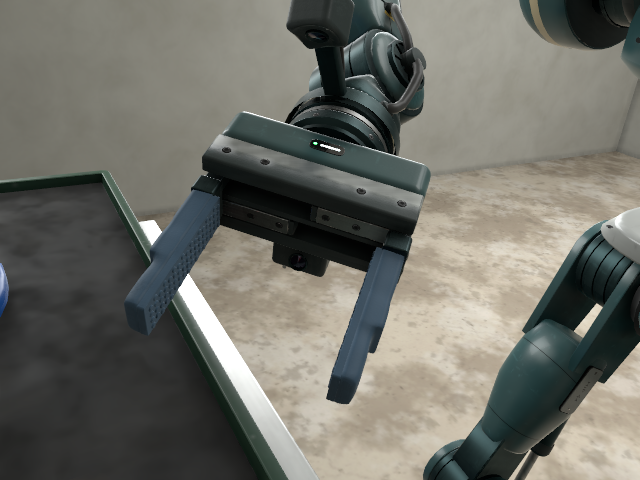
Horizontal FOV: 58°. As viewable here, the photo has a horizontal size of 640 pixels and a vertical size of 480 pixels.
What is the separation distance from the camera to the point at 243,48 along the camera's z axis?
2.652m

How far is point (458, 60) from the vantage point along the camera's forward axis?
3.274m

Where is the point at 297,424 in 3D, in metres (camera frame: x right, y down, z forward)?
(-0.063, 0.517, 1.622)

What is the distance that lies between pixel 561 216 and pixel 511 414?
2.547m

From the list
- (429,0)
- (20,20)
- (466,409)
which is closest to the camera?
(466,409)

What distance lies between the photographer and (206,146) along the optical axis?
277.0cm

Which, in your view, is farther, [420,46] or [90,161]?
[420,46]

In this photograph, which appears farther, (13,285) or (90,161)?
(90,161)

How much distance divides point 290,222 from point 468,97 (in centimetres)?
335.8

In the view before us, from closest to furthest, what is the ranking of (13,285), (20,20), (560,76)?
(13,285)
(20,20)
(560,76)

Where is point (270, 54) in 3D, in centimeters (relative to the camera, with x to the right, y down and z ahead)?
(-23.3, -87.4, 272.6)

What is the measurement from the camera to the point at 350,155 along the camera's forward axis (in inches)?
11.81

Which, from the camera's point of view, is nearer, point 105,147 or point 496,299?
point 496,299

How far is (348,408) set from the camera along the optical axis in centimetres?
169.3

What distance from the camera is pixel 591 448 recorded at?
1.619 metres

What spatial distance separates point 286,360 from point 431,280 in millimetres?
811

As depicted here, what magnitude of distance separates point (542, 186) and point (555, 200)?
22.1cm

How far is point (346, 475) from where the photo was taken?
147.6 centimetres

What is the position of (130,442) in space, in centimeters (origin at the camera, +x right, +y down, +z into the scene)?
(-9.6, 10.3, 29.4)

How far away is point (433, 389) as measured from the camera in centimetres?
179.4

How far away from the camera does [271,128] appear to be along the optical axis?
307 millimetres

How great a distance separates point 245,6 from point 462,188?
5.286 feet

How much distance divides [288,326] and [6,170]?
54.04 inches
